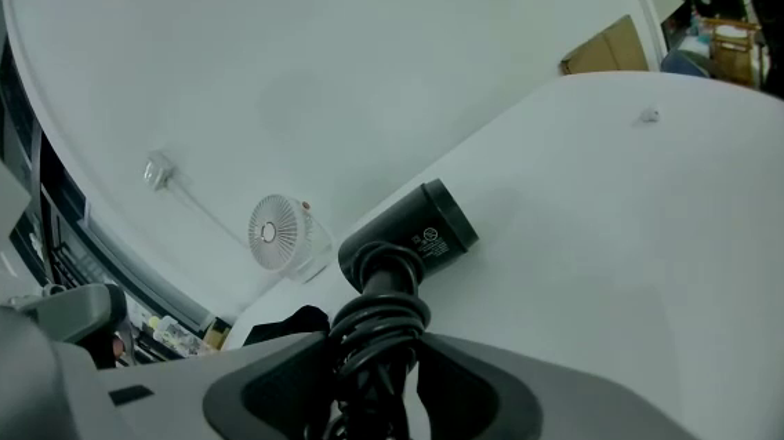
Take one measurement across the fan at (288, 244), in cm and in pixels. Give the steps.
Physical size ≈ 13.4 cm
Endpoints: (279, 273), (302, 203)
Size in pixels = √((302 - 279)² + (273 - 203)²) = 74 px
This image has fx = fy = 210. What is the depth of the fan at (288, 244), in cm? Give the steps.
Distance = focal length × physical size / size in pixels = 210 × 13.4 / 74 = 38.0 cm
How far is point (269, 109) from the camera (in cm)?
41.5
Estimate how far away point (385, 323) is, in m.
0.10
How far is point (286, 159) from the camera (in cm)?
47.5
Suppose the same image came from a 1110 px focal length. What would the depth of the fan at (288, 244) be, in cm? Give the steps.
Distance = focal length × physical size / size in pixels = 1110 × 13.4 / 74 = 201.0 cm
